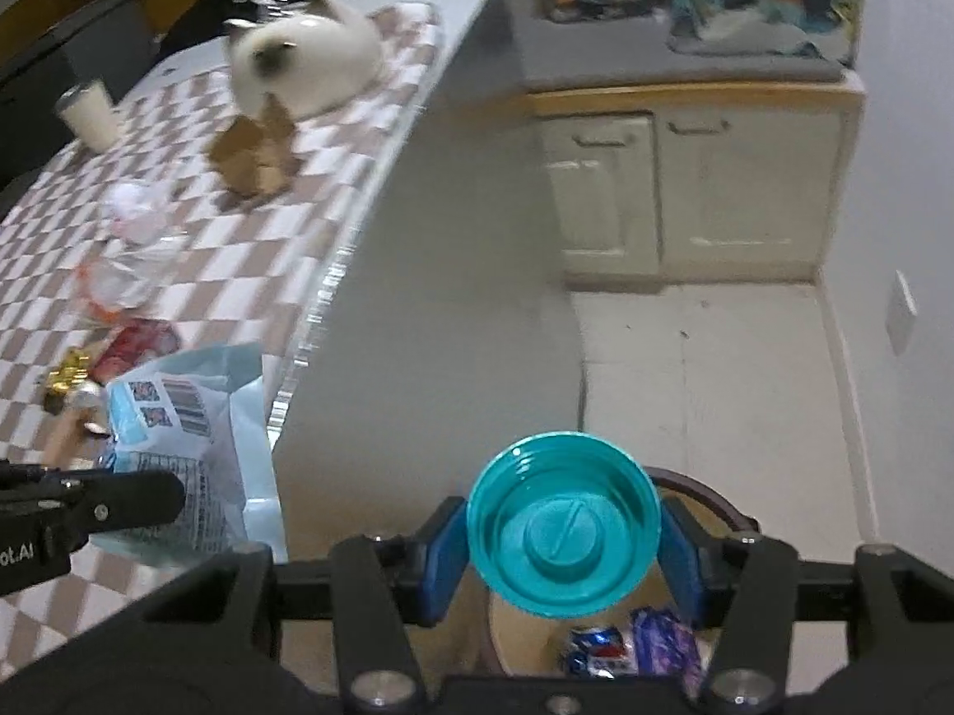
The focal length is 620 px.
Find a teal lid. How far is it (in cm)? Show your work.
Pixel: (561, 508)
Endpoints: (563, 432), (563, 617)
Apparent span = 617 − 432 = 185 px
Actual span ≈ 4.4 cm
Depth = focal length × actual span ÷ apparent span = 620 × 4.4 ÷ 185 = 14.7 cm
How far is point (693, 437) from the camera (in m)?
1.136
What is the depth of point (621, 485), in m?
0.146
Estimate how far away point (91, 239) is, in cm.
51.0
